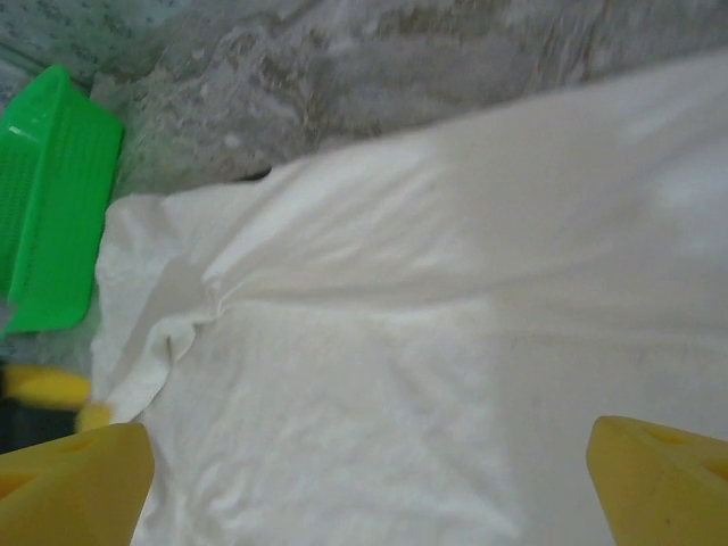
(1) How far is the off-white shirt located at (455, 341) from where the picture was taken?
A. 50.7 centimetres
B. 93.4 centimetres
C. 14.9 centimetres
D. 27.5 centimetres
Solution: D
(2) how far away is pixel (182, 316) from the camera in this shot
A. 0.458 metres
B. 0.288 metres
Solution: A
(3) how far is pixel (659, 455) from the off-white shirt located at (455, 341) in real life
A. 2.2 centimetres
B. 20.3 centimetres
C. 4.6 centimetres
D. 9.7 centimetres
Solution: B
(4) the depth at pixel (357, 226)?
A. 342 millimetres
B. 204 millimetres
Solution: A
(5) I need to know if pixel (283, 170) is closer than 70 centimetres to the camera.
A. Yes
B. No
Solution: A
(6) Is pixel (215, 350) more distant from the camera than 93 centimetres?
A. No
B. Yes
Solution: A
